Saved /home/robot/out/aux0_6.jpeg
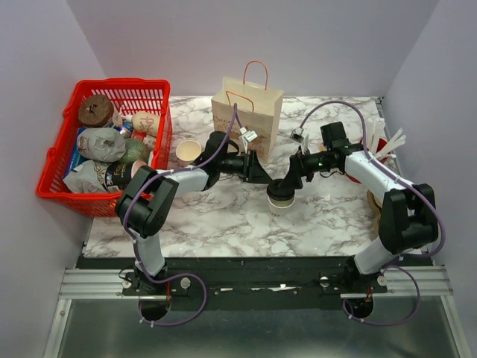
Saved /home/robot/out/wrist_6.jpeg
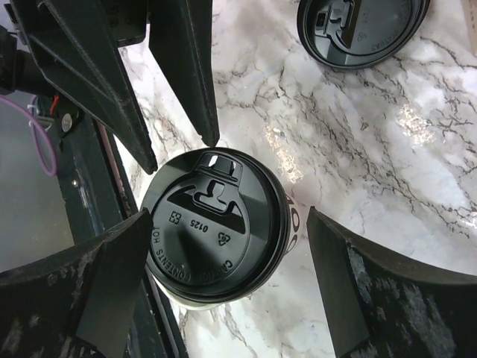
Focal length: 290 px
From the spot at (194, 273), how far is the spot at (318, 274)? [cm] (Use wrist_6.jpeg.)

Roughly 6.2 cm.

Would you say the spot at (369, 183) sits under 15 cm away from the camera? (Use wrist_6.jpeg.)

no

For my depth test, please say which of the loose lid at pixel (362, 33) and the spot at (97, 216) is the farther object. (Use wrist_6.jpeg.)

The spot at (97, 216) is further.

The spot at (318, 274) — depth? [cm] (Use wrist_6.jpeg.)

The depth is 12.9 cm.

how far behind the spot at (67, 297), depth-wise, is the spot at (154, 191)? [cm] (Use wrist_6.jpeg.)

Looks like 9.1 cm.

